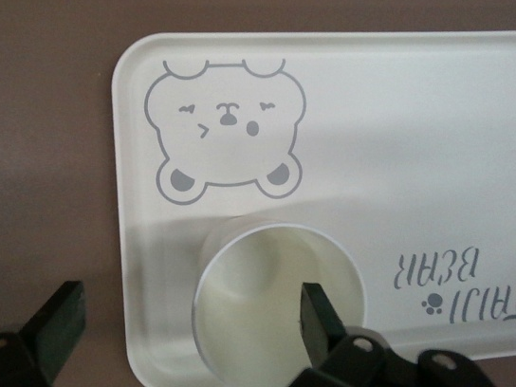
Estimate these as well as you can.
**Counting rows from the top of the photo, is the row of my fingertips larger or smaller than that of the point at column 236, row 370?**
smaller

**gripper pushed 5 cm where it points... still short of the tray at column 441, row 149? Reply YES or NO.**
YES

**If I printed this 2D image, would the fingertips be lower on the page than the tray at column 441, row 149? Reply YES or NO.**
YES

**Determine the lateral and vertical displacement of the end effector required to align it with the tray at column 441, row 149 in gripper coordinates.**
right: 16.7 cm, up: 6.4 cm

